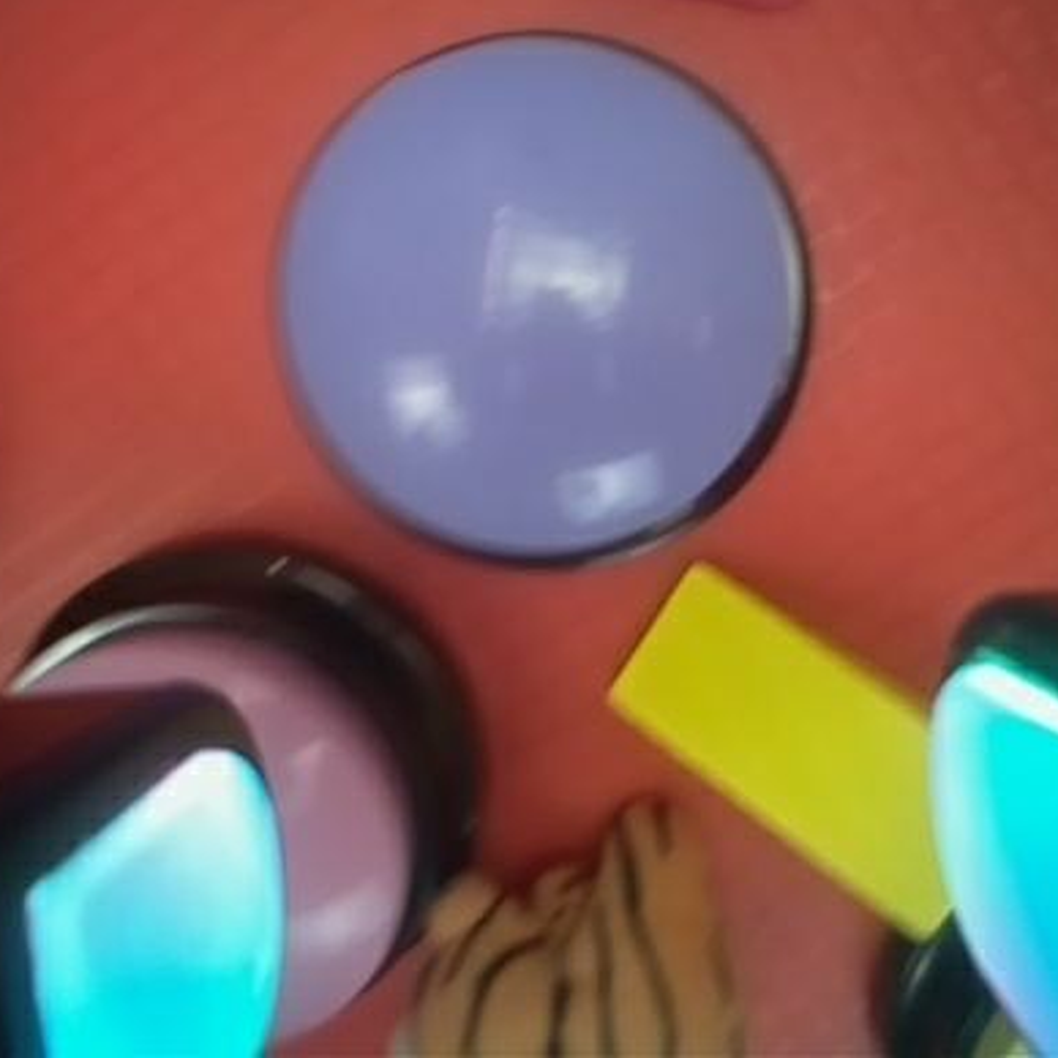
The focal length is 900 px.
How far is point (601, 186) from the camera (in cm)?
13.2
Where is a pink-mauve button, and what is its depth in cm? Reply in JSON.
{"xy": [317, 800], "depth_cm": 13.7}
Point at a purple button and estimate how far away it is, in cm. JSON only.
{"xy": [546, 298], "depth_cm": 13.2}
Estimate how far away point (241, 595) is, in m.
0.15
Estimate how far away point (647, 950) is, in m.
0.14
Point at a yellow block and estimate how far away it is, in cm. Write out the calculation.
Location: (792, 737)
Edge pixels: (756, 822), (870, 673)
Size in pixels = √((870 - 756)² + (822 - 673)²) = 188 px
Physical size ≈ 3.3 cm
Distance from the camera = focal length · physical size / size in pixels = 900 · 3.3 / 188 = 15.8 cm
